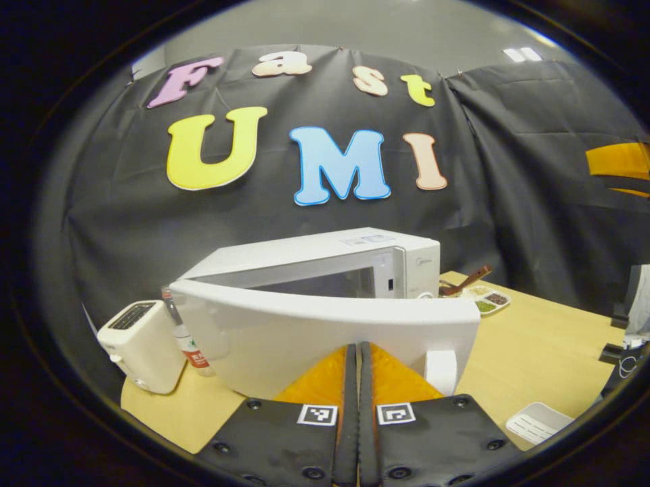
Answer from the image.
- Give the depth of the white microwave @ (x=330, y=253) relative to the camera.
- About 32.8 cm from the camera.
- Tell me: the spot at pixel (x=479, y=293) or the handle @ (x=441, y=368), which is nearer the camera?
- The handle @ (x=441, y=368).
- Does the spot at pixel (x=231, y=339) appear deeper in the image than the spot at pixel (x=345, y=226)?
- nope
- How far does the spot at pixel (x=231, y=339) sit from the handle @ (x=441, y=368)?
- It comes to 19.6 cm.
- Who's closer to the camera, the spot at pixel (x=487, y=197) or the spot at pixel (x=269, y=180)?
- the spot at pixel (x=269, y=180)
- Estimate the real-world distance between the spot at pixel (x=275, y=344) and the white microwave @ (x=330, y=253).
- approx 18.7 cm
- Give the depth of the spot at pixel (x=216, y=189) relative to the camera.
- I'd say 57.9 cm.
- Depth of the spot at pixel (x=275, y=344) from the viewer?
- Looks like 17.0 cm.
